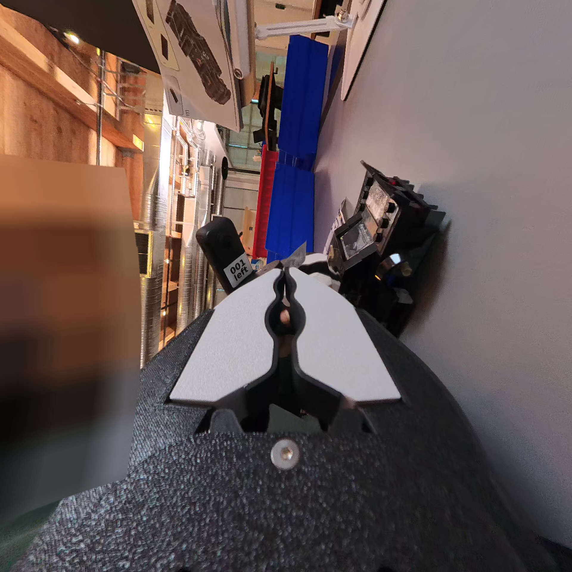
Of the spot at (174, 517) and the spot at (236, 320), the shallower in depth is the spot at (174, 517).
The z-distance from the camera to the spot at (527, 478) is 72 millimeters.
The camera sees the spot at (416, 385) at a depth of 67 millimeters.
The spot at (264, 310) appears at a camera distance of 95 millimeters.
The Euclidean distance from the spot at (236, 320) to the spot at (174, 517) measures 56 millimeters.
